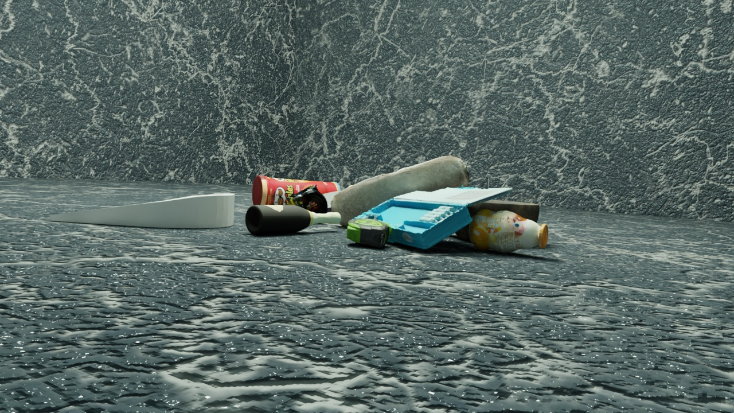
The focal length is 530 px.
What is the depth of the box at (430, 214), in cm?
84.8
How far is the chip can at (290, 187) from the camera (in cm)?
135.8
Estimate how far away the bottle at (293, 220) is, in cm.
87.3
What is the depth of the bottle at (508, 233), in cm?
77.6
